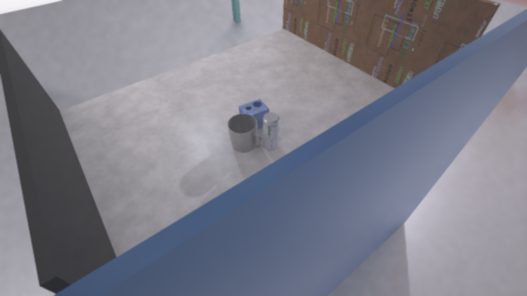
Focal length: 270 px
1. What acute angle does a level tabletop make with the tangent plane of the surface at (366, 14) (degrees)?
90 degrees
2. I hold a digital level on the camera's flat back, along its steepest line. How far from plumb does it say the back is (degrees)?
48 degrees
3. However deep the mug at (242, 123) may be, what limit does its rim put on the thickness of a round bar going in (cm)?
10 centimetres
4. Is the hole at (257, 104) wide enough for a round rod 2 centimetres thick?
Yes
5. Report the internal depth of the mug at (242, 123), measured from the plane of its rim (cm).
9 centimetres
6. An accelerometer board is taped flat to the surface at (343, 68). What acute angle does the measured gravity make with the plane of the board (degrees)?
90 degrees
